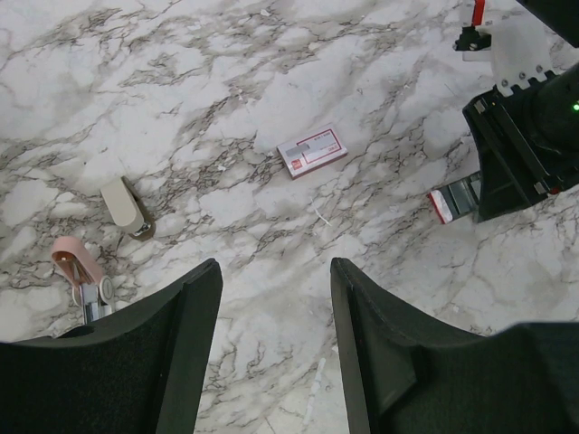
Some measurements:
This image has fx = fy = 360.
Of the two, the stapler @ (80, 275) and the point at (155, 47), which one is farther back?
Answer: point at (155, 47)
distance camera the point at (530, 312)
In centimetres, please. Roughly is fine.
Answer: 37
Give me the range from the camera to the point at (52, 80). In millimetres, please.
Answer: 390
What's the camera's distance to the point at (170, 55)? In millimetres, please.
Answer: 406
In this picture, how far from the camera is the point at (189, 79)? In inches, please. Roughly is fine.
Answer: 16
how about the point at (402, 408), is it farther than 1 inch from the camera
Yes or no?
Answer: yes
